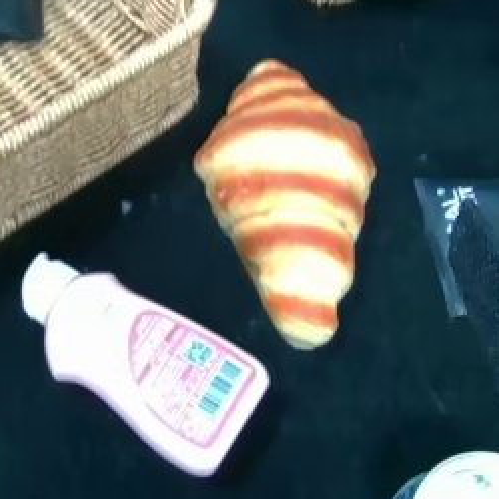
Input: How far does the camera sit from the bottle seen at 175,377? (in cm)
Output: 26 cm, roughly.
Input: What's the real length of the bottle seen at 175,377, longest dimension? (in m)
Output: 0.11 m, roughly.
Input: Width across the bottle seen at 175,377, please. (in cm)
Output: 4 cm, roughly.
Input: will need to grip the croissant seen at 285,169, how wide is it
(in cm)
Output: The croissant seen at 285,169: about 8 cm.
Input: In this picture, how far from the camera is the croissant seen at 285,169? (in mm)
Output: Looks like 290 mm.
